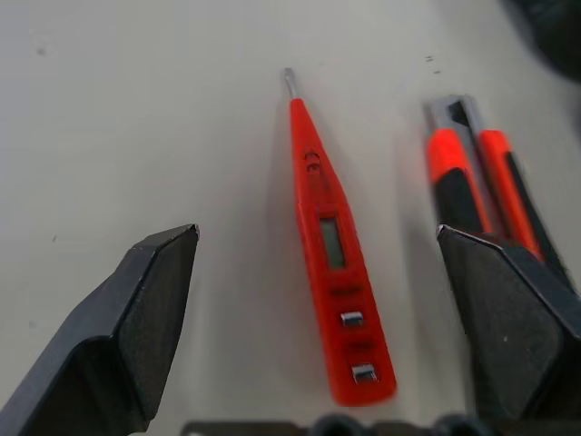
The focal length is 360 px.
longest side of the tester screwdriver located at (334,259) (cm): 10
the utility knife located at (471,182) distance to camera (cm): 12
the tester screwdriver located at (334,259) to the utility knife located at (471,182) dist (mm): 53
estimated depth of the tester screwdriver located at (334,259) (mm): 103
